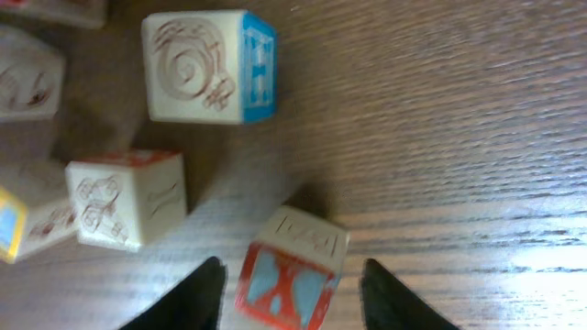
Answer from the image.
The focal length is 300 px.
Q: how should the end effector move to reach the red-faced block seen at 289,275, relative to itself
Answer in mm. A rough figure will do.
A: left 0 millimetres, down 3 millimetres, forward 2 millimetres
